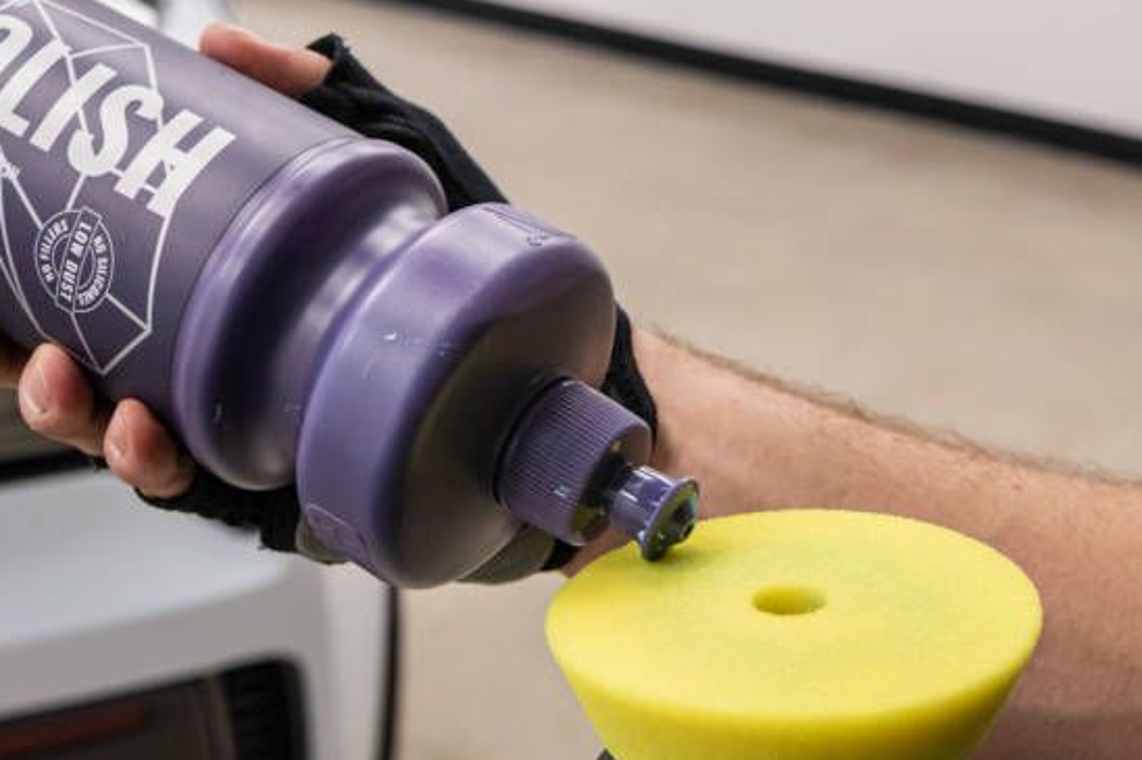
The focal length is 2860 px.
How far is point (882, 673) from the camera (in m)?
0.60
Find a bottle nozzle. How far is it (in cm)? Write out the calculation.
Location: (590, 473)
Edges: (511, 429), (692, 529)
Apparent span = sqrt((692 - 511)**2 + (529 - 429)**2) = 207 px
Physical span ~ 4.7 cm
Depth = focal length * physical span / apparent span = 2860 * 4.7 / 207 = 64.9 cm
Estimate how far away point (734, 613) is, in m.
0.62
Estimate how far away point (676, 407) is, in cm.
87.1
